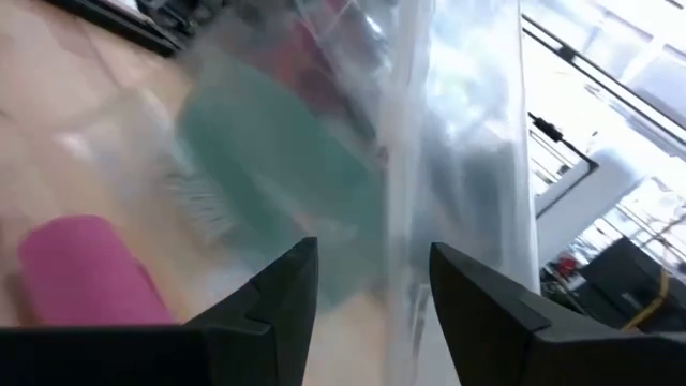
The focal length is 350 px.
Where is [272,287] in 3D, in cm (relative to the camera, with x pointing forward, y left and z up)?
(7.2, 1.5, -1.9)

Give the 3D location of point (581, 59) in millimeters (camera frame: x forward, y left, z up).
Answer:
(3425, -2353, 1342)

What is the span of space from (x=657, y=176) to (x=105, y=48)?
4.287 meters

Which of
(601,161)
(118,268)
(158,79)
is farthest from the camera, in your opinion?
(601,161)

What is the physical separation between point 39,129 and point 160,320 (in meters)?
0.205

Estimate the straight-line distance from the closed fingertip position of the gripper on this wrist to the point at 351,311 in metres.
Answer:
0.311

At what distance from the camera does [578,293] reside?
7.602 feet

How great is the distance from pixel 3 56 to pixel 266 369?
412 millimetres

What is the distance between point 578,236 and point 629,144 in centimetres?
101.1

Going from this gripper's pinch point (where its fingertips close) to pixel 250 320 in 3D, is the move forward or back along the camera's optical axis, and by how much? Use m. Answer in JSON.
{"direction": "back", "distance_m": 0.050}

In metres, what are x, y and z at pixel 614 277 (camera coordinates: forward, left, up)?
(2.209, -1.732, -0.532)

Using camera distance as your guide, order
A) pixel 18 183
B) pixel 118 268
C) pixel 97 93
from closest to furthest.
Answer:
1. pixel 118 268
2. pixel 18 183
3. pixel 97 93

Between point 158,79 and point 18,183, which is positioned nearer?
point 18,183

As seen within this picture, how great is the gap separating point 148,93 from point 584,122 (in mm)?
4140

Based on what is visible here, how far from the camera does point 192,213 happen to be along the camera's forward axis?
0.327m

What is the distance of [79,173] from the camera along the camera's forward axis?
0.265 m

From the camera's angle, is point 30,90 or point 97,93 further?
point 97,93

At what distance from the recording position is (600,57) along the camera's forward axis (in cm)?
331.7

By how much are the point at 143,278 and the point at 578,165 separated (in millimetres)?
4173

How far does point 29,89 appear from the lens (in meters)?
0.296

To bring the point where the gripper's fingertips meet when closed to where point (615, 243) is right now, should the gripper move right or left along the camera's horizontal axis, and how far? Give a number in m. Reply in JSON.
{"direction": "right", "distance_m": 1.761}

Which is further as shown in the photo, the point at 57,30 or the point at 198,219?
the point at 57,30

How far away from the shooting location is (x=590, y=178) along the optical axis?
11.463ft

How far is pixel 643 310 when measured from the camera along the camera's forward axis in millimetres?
2088

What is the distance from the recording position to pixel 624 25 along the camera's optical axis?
3221 millimetres

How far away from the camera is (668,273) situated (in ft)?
6.776

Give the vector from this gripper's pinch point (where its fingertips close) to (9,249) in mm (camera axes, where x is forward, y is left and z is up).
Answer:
(79, 194, -11)
